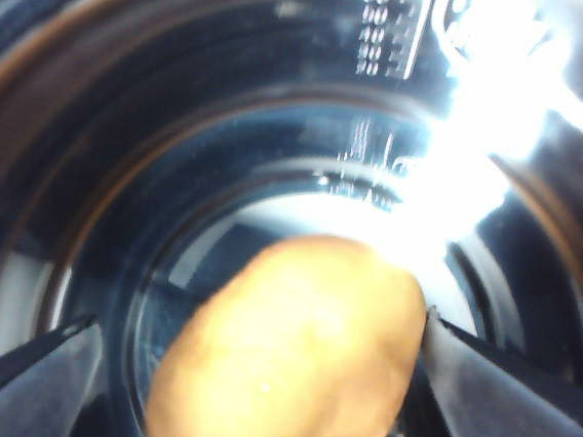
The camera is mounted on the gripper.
[request] From the wrist camera view, how far is the potato from the fingertips in cm? Digits only.
[reply] 3.4
